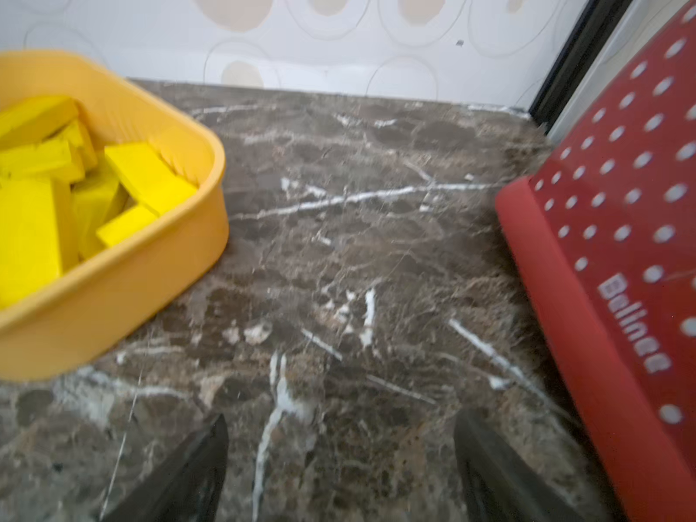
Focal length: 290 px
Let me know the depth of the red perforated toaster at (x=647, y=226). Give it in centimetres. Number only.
13.9
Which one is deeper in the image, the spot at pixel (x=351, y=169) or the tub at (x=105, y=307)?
spot at pixel (x=351, y=169)
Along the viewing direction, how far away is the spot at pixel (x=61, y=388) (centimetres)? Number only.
14.8
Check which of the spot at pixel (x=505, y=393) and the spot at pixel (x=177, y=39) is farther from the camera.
spot at pixel (x=177, y=39)
